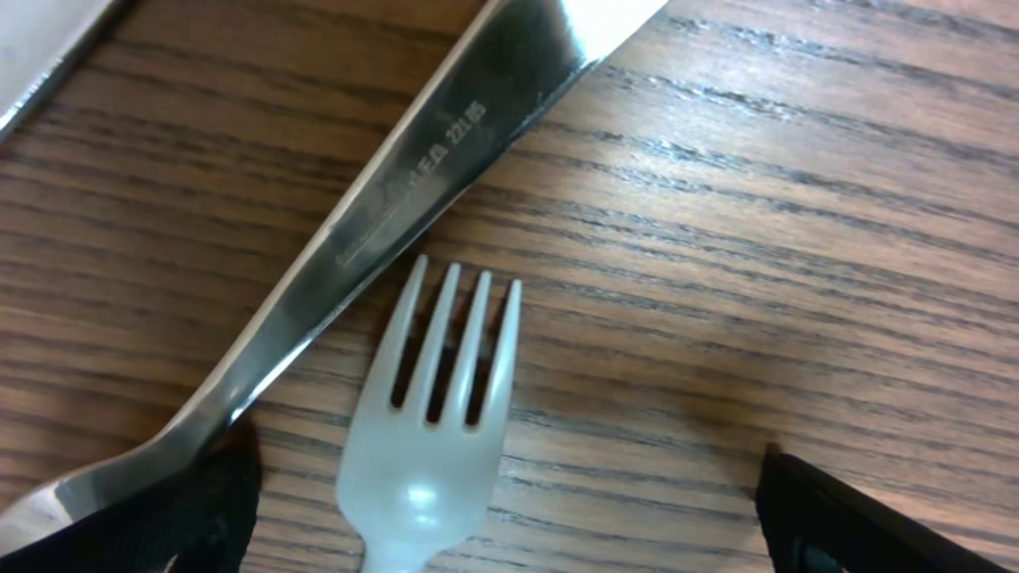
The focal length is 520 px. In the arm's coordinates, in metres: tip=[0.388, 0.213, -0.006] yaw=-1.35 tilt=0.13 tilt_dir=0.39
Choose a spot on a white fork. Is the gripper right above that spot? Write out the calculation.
White fork: pixel (419, 467)
Spot straight below the gripper: (505, 470)
Error right in the picture ≈ -0.014 m
Error up in the picture ≈ 0.005 m
Picture right, in the arm's axes = (cos(yaw), sin(yaw)) = (cos(-1.35), sin(-1.35)) = (0.219, -0.976)
Picture up, in the arm's axes = (-sin(yaw), cos(yaw)) = (0.976, 0.219)
Move = error right × picture right + error up × picture up = -0.014 × (0.219, -0.976) + 0.005 × (0.976, 0.219) = (0.002, 0.015) m
Target = tip + move = (0.388, 0.213) + (0.002, 0.015) = (0.390, 0.228) m
Length of the move = √(0.002² + 0.015²) = 0.015 m
Lined up (within 0.02 m)? 0.015 < 0.02, so yes
